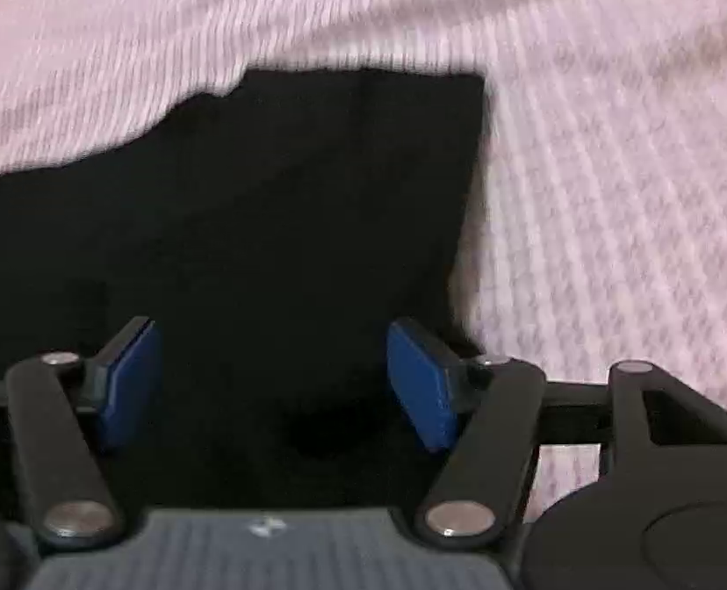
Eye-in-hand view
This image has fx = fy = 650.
Operator: depth from camera for the garment at (x=226, y=229)
(A) 22.2 inches
(B) 10.8 inches
Robot: (B) 10.8 inches
Operator: Check which of pixel (x=450, y=291) and pixel (x=151, y=127) is farther from the camera.
(A) pixel (x=450, y=291)
(B) pixel (x=151, y=127)
Robot: (B) pixel (x=151, y=127)
Operator: What distance is there between the garment at (x=226, y=229) and pixel (x=323, y=103)?
(A) 3.4 inches
(B) 1.7 inches
(C) 4.9 inches
(D) 2.4 inches
Robot: (A) 3.4 inches
